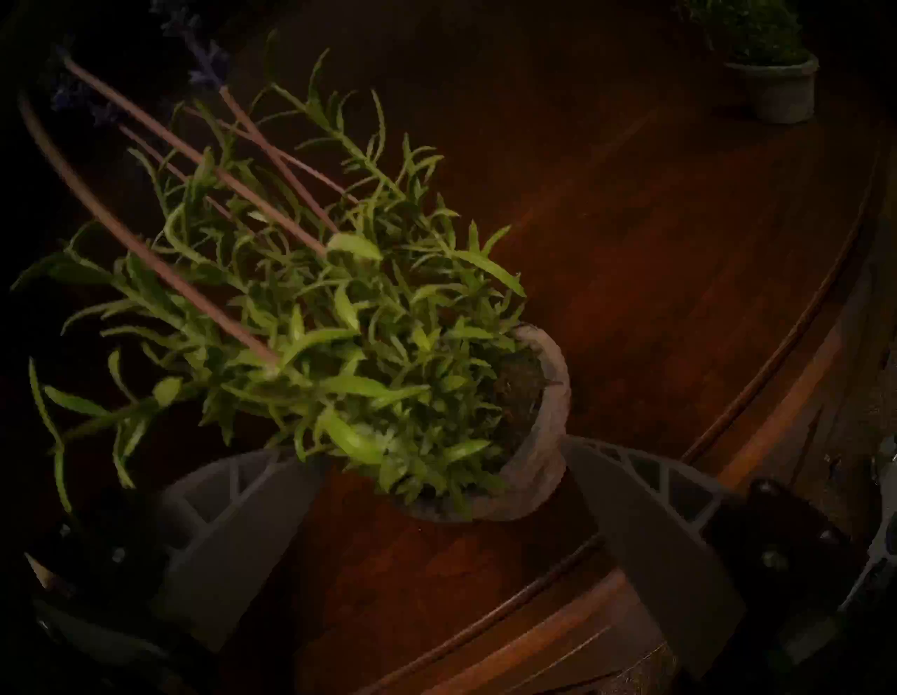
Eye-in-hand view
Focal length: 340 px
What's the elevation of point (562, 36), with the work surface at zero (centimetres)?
approximately 12.7 centimeters

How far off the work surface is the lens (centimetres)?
approximately 16.0 centimeters

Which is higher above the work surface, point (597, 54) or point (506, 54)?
point (506, 54)

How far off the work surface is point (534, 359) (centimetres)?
approximately 6.0 centimeters

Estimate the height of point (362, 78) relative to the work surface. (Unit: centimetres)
approximately 19.5 centimeters

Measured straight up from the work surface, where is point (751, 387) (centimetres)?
approximately 0.0 centimeters

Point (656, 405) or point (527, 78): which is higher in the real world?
point (527, 78)

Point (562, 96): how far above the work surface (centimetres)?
approximately 7.5 centimeters

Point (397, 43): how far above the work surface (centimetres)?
approximately 20.2 centimeters

